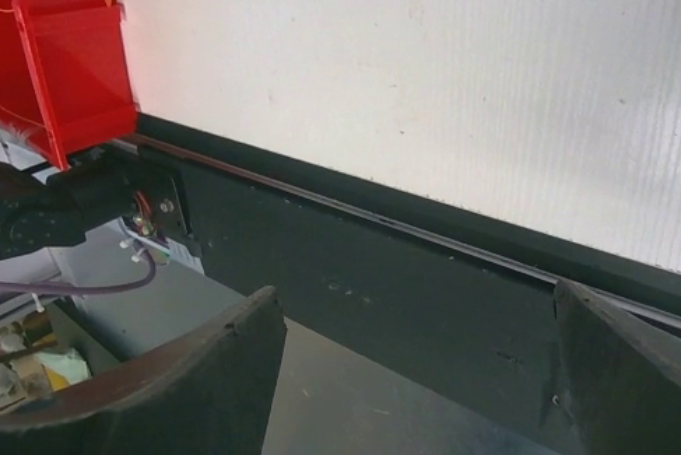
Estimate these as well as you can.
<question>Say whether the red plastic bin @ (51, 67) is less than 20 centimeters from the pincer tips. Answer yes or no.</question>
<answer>No</answer>
